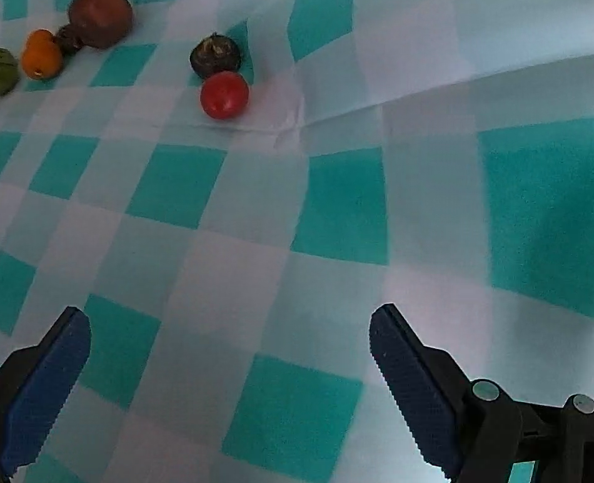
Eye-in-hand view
(1) Find the depth of point (x=291, y=79). I need it in millimetres. Just the number.
Solution: 213
(2) Find the depth of point (x=72, y=4). I need it in millimetres. Just the number.
Solution: 271
(3) Find the depth of point (x=479, y=100). I need it in millimetres. Just the number.
Solution: 117
